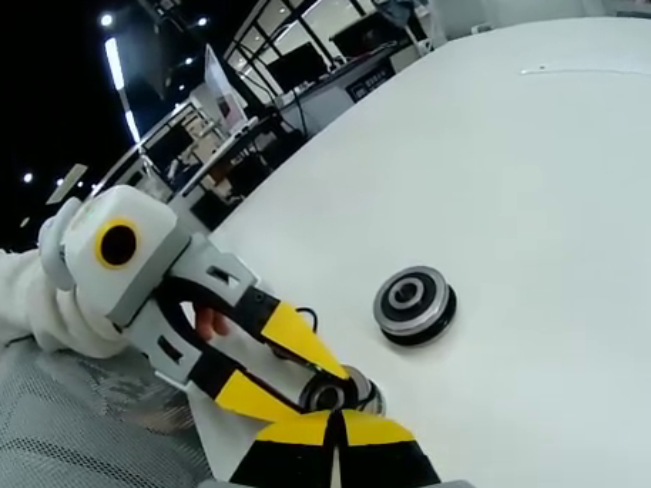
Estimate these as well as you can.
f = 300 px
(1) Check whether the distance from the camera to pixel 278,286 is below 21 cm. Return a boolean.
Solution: false
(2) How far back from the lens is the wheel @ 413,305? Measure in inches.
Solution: 5.5 in
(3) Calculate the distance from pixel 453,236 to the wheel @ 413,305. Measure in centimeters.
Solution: 7.0 cm
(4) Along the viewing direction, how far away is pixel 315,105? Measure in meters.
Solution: 2.158 m
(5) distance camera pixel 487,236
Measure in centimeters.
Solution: 16.8 cm
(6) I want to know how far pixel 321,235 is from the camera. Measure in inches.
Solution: 11.7 in
